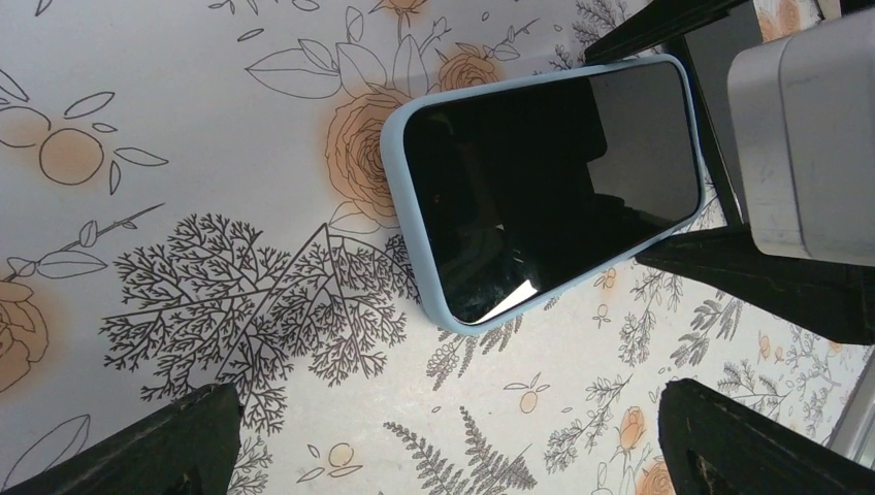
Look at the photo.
Input: Please provide the x, y, z coordinates, in cm, of the phone in a frame centered at the closed fingertips of the gripper and aligned with the camera (x forward, y right, z up).
Output: 6.1, 3.4, 6.3
